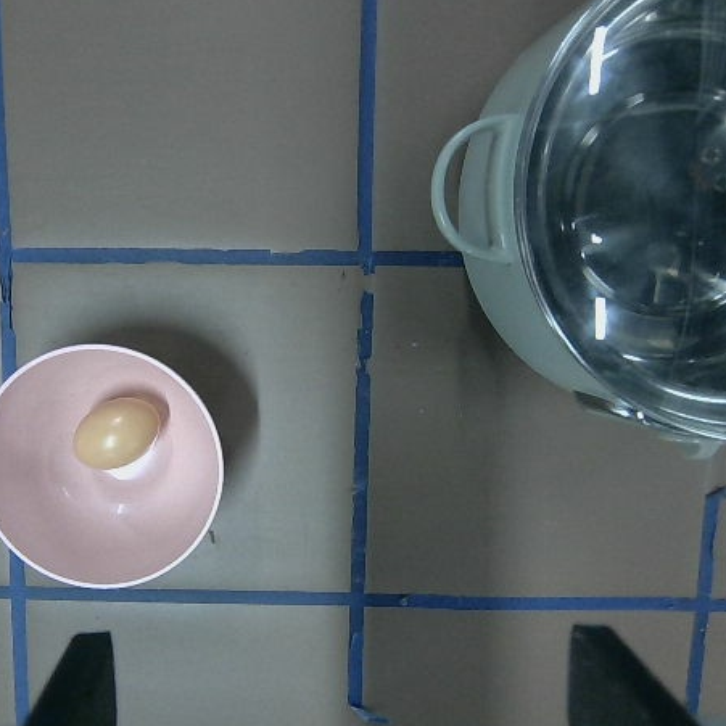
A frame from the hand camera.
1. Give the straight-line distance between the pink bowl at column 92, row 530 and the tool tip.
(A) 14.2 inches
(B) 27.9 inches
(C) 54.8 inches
(A)
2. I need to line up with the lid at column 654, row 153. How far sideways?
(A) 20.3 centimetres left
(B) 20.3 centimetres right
(B)
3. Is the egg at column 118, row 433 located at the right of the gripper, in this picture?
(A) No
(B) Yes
(A)
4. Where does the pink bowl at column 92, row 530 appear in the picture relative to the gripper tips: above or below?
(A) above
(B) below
(A)
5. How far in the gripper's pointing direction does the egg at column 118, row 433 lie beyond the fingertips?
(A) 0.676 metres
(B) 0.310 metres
(B)
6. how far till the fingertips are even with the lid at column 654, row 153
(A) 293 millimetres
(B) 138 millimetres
(A)
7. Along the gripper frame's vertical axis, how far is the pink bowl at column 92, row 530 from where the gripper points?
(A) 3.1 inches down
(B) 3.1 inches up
(A)
